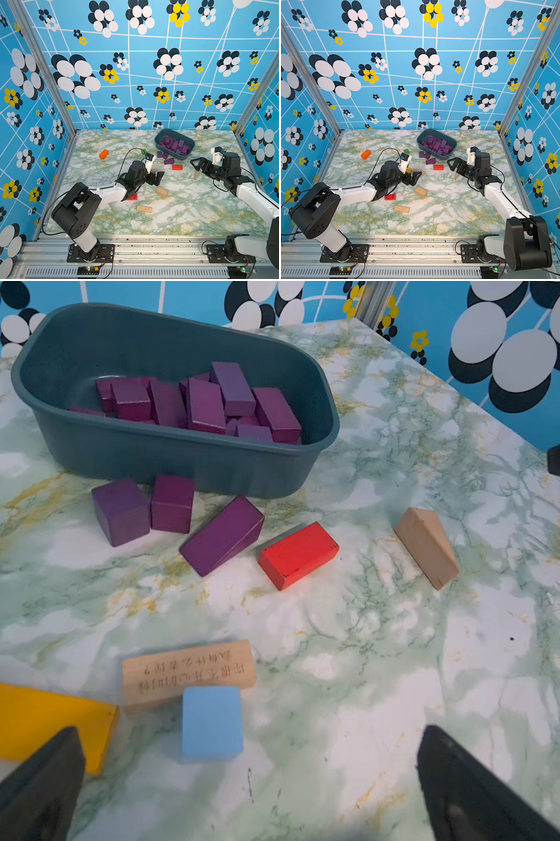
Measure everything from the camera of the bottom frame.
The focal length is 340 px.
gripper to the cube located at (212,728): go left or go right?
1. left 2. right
1. left
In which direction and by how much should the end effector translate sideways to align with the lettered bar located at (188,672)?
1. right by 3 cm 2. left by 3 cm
2. left by 3 cm
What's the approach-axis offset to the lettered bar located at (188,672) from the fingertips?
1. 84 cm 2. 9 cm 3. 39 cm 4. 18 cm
2. 9 cm
